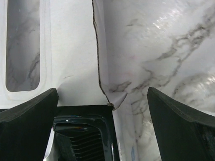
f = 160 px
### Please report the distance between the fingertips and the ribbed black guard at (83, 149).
6.1 centimeters.

